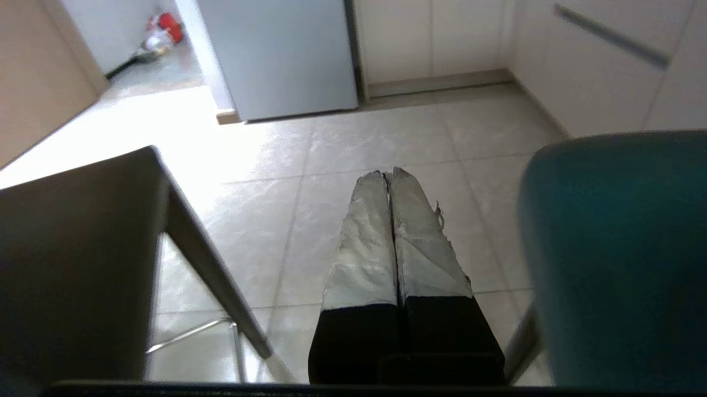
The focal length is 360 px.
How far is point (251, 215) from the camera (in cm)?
128.3
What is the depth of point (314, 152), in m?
1.550
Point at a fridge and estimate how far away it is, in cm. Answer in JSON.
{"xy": [281, 55], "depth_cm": 168.0}
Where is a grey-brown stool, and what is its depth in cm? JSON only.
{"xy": [72, 264], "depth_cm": 32.0}
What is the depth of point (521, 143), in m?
1.431
